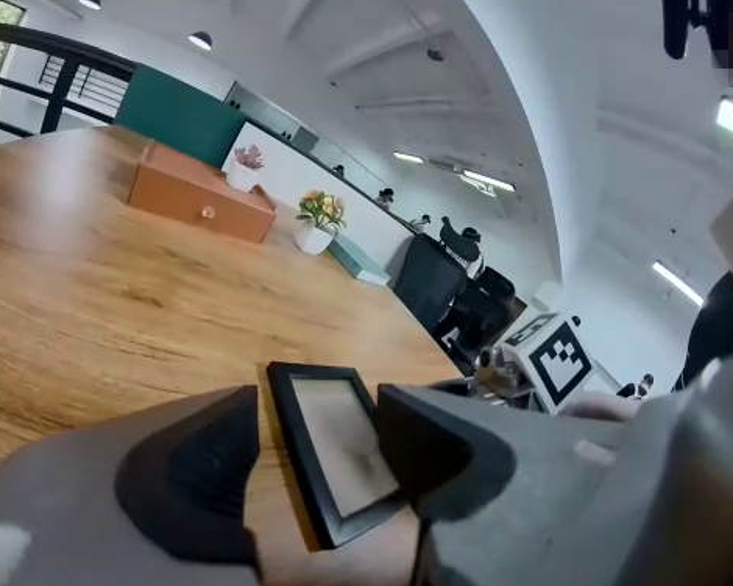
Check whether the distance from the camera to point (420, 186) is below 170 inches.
no
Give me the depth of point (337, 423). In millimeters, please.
201
